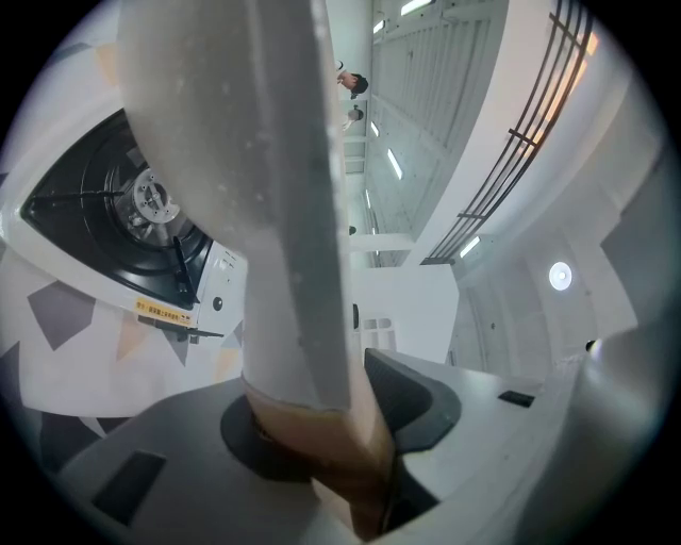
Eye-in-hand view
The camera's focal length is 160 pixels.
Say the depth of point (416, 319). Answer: 2.93 m
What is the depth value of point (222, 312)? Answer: 0.24 m
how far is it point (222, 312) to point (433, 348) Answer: 3.46 m
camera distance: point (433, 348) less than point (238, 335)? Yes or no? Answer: no
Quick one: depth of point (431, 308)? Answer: 3.04 m
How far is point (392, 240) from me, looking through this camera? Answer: 2.88 m
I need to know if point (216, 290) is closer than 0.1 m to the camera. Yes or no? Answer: no
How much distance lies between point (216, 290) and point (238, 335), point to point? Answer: 0.21 m
